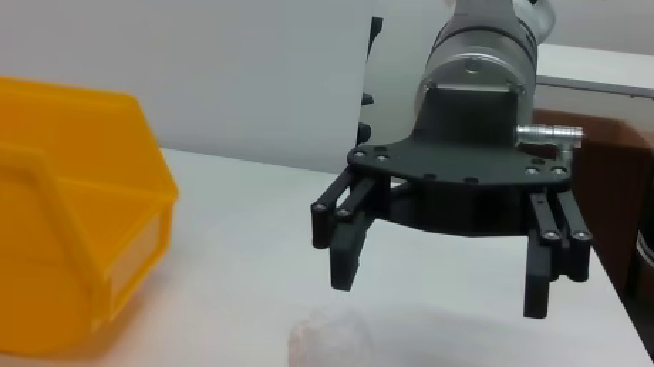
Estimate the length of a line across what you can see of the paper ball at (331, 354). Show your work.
Real size ≈ 4.4 cm
Edge pixels: (289, 354), (370, 354)
Size in the image = 370 − 289 = 81 px
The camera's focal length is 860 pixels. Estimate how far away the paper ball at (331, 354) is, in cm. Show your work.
Distance = focal length × real size / size in the image = 860 × 4.4 / 81 = 46.7 cm
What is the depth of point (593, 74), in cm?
203.0
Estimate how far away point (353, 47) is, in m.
0.859
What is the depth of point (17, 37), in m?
0.887
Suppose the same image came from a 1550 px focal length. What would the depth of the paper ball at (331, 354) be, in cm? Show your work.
Distance = focal length × real size / size in the image = 1550 × 4.4 / 81 = 84.2 cm
